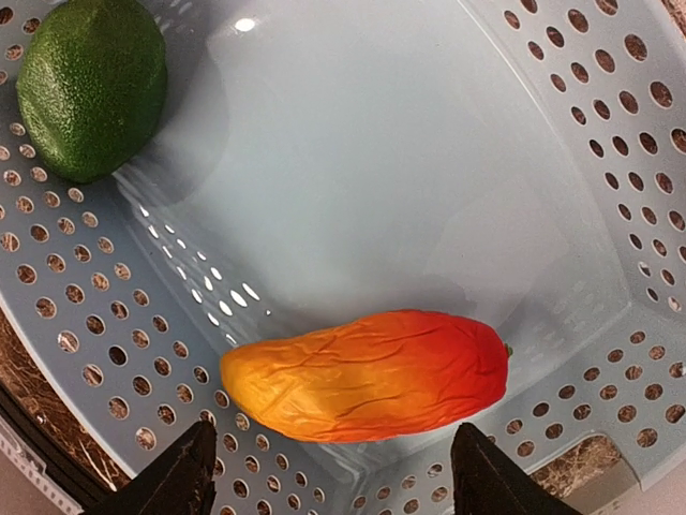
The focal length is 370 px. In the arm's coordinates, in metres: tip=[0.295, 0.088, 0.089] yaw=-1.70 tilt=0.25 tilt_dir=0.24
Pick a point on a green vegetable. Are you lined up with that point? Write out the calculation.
Green vegetable: at (91, 85)
Where the gripper would land: (341, 395)
Gap right in the picture ≈ -0.083 m
Gap up in the picture ≈ 0.108 m
Picture right, in the arm's axes = (cos(yaw), sin(yaw)) = (cos(-1.70), sin(-1.70)) = (-0.129, -0.992)
Picture up, in the arm's axes = (-sin(yaw), cos(yaw)) = (0.992, -0.129)
Move = gap right × picture right + gap up × picture up = -0.083 × (-0.129, -0.992) + 0.108 × (0.992, -0.129) = (0.118, 0.068) m
Target = tip + move = (0.295, 0.088) + (0.118, 0.068) = (0.413, 0.156) m
Length of the move = √(0.118² + 0.068²) = 0.136 m
Lined up (within 0.02 m)? 0.136 ≥ 0.02, so no
